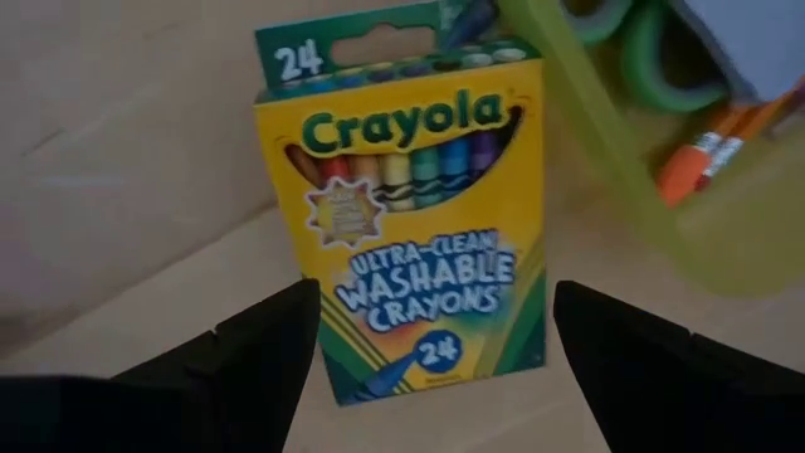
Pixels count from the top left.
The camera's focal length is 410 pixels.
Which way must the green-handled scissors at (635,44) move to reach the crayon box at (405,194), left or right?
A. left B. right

A

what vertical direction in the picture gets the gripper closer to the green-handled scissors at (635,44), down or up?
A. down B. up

B

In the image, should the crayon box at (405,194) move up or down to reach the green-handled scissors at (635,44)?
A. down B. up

B

